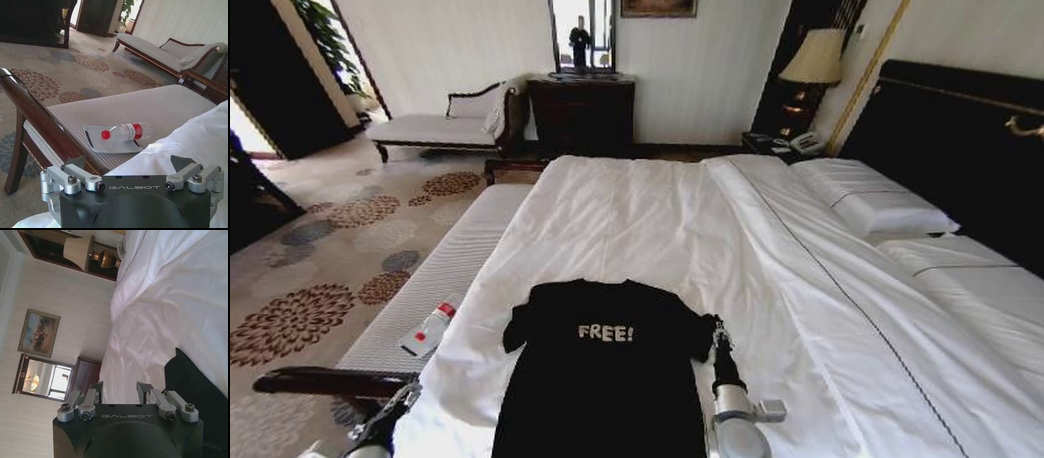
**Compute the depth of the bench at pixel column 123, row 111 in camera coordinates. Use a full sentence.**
The bench at pixel column 123, row 111 has a depth from the camera of 3.0 feet.

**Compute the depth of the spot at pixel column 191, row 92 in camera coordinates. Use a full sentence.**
The spot at pixel column 191, row 92 has a depth from the camera of 5.2 feet.

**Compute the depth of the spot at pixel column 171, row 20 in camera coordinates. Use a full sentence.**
The spot at pixel column 171, row 20 has a depth from the camera of 11.6 feet.

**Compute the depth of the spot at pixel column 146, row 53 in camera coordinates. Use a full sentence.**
The spot at pixel column 146, row 53 has a depth from the camera of 10.5 feet.

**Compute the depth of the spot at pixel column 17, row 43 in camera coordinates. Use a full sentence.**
The spot at pixel column 17, row 43 has a depth from the camera of 7.6 feet.

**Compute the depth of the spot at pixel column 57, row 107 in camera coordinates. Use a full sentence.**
The spot at pixel column 57, row 107 has a depth from the camera of 2.5 feet.

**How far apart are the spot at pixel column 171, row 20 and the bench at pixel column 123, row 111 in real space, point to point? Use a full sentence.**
The distance from the spot at pixel column 171, row 20 to the bench at pixel column 123, row 111 is 11.0 feet.

